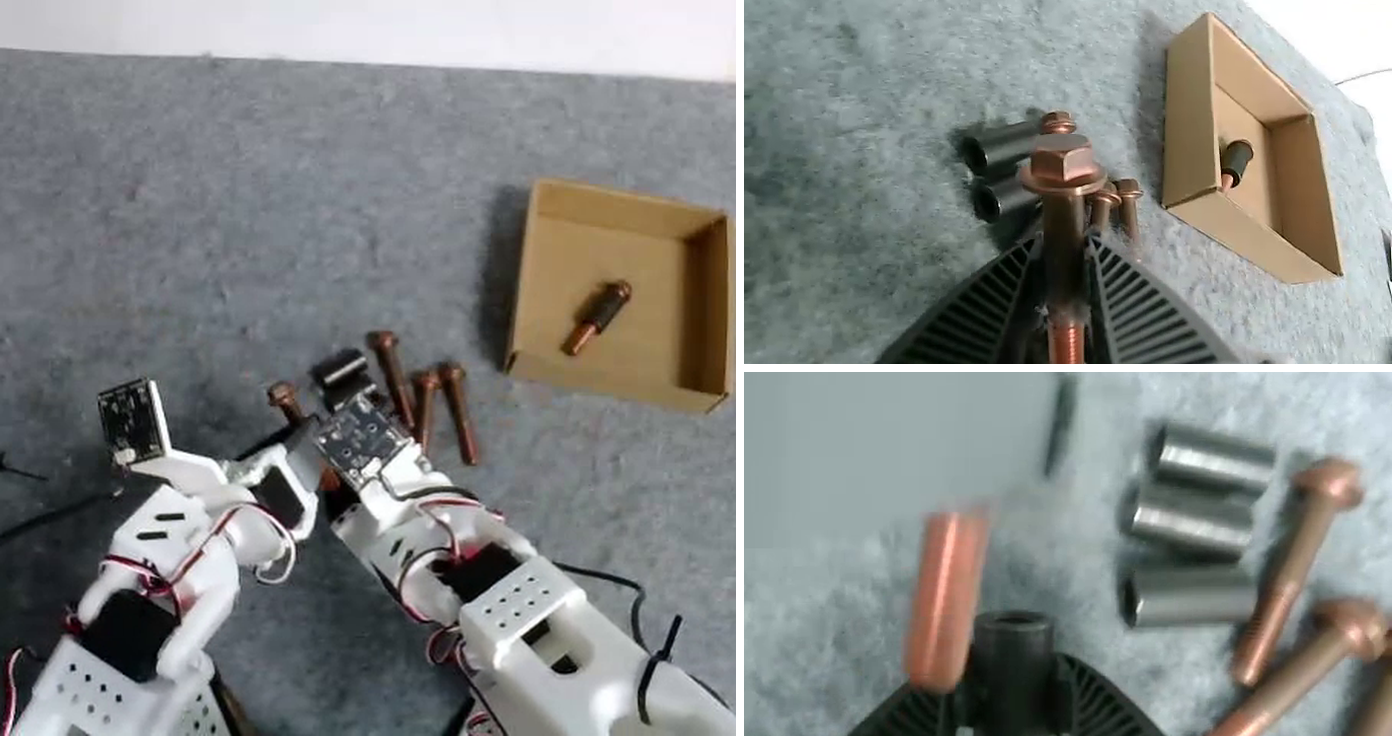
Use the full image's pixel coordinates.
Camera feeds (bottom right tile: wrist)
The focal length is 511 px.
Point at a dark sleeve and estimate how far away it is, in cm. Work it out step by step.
Position in the image: (1008, 720)
Edge pixels: (963, 696), (1070, 696)
Size in the image = 1070 − 963 = 107 px
Actual size ≈ 2.3 cm
Distance from the camera = focal length × actual size ÷ size in the image = 511 × 2.3 ÷ 107 = 11.0 cm
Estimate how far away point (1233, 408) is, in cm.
17.1
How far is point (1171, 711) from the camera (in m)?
0.140
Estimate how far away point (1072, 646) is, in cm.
14.2
